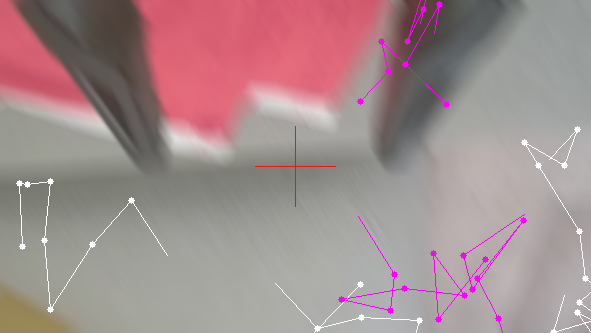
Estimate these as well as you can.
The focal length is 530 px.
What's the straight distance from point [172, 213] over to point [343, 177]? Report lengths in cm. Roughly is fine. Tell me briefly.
I get 17 centimeters.

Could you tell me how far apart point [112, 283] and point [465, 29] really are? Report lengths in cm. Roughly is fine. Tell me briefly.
Roughly 59 centimeters in a straight line.

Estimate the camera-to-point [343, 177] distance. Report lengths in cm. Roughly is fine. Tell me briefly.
About 48 centimeters from the camera.

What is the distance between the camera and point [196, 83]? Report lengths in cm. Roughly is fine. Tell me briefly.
The camera is 26 centimeters from point [196, 83].

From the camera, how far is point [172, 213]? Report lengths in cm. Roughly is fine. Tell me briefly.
It's roughly 50 centimeters from the lens.

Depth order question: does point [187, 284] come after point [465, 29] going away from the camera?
Yep.

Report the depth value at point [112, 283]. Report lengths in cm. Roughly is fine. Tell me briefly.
About 60 centimeters.

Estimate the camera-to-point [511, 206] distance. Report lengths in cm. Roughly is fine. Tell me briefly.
Point [511, 206] sits about 110 centimeters away.

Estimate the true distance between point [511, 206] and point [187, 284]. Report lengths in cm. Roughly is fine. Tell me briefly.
They're about 77 centimeters apart.

